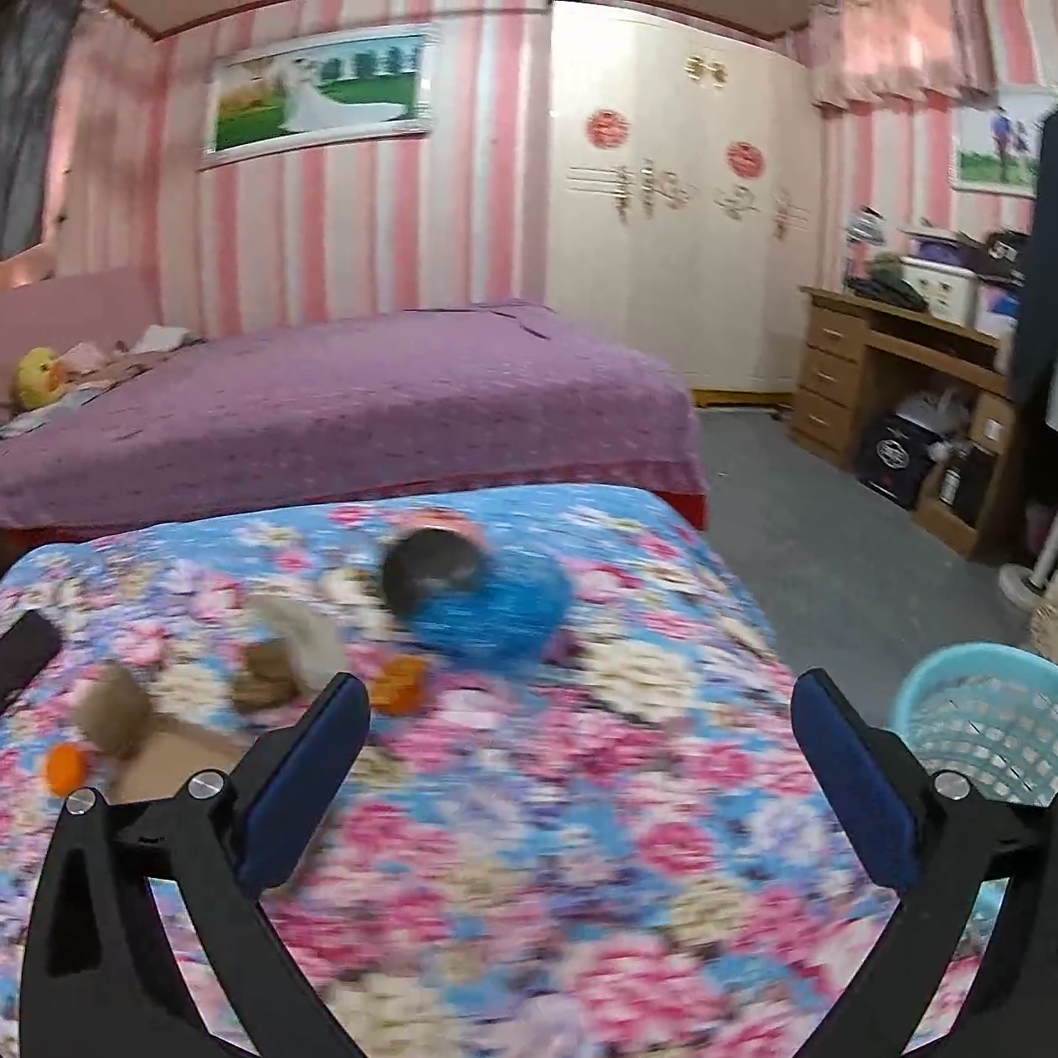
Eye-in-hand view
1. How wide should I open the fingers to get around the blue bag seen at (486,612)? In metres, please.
0.055 metres or so.
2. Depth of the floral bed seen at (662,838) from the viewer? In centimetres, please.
I'd say 20.7 centimetres.
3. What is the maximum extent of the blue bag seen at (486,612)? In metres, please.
0.085 metres, roughly.
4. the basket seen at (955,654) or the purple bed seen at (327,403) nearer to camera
The basket sits closer.
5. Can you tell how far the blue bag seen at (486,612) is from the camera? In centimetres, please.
The blue bag seen at (486,612) sits about 28.7 centimetres away.
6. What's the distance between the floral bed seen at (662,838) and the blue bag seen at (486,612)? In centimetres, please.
Approximately 15.4 centimetres.
